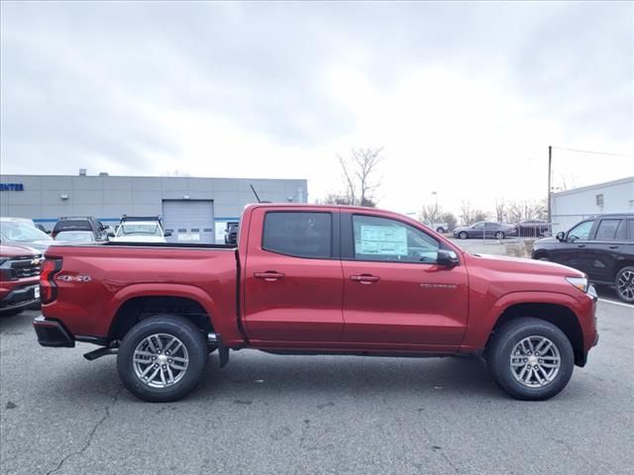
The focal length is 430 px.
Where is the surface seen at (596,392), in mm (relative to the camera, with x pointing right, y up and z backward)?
(2806, -1554, -4293)

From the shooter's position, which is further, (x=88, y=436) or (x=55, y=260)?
(x=55, y=260)

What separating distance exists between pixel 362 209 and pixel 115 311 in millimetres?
2567

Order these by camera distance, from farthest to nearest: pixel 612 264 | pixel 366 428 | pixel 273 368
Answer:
1. pixel 612 264
2. pixel 273 368
3. pixel 366 428

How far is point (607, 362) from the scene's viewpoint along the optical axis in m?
5.20

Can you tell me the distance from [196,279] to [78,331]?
123 cm

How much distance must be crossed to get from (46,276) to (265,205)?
85.8 inches

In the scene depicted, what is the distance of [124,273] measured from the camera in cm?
400

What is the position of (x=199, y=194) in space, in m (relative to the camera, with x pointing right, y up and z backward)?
(-9.33, 3.42, -34.03)

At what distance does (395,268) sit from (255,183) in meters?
31.5

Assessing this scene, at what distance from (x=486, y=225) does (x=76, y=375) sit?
117ft

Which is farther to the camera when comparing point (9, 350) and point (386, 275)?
point (9, 350)

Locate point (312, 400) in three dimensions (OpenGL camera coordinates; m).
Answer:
(-0.04, -1.56, -4.10)

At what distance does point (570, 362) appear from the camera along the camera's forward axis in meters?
4.05

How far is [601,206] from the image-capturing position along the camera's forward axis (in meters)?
22.2

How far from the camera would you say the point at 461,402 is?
13.3 ft

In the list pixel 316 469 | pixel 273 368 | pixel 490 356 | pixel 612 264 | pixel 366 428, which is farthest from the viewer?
pixel 612 264

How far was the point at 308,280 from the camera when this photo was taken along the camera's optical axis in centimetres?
404

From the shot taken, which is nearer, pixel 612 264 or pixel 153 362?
pixel 153 362

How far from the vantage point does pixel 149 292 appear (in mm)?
3988

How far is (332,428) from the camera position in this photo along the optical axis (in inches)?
138

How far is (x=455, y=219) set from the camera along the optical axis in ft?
245

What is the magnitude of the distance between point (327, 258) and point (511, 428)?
2.13m
